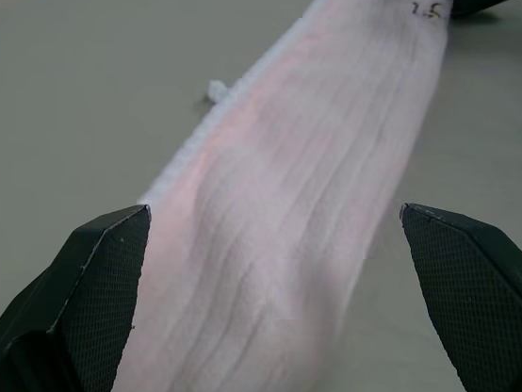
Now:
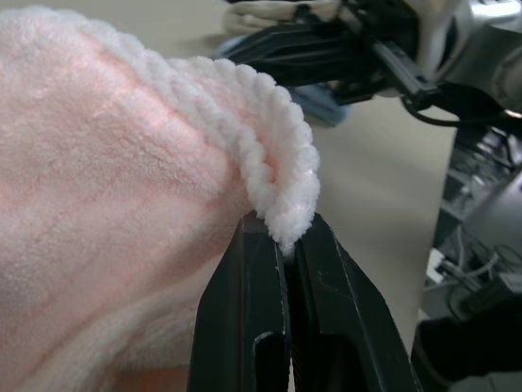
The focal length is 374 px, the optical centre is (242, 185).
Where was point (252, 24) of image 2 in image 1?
out of view
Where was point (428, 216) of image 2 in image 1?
out of view
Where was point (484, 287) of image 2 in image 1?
out of view
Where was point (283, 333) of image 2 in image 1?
on the gripper
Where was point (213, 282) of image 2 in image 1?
on the gripper
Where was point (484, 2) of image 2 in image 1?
out of view
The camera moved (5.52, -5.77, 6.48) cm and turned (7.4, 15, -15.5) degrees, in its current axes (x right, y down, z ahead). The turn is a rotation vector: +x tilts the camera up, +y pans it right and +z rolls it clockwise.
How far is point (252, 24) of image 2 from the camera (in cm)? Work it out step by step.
Same point in image 1: out of view, so can't triangulate
Estimated depth ≈ 42.8 cm
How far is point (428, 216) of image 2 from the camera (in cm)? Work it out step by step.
Same point in image 1: out of view, so can't triangulate
Estimated depth ≈ 32.6 cm
